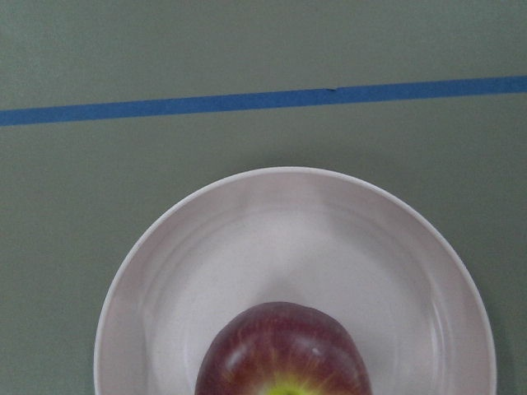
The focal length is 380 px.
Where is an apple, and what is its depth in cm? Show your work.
Pixel: (281, 347)
Endpoints: (209, 348), (356, 348)
Apparent size = 356 − 209 = 147 px
True size ≈ 6.5 cm
Depth = focal length × true size / apparent size = 380 × 6.5 / 147 = 16.8 cm
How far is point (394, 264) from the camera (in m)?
0.206
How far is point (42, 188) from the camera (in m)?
0.234
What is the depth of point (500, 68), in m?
0.221
